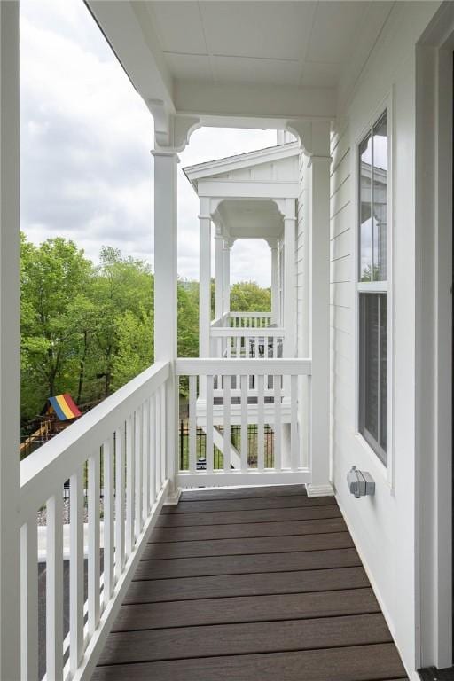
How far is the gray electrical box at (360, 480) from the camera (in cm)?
202.3
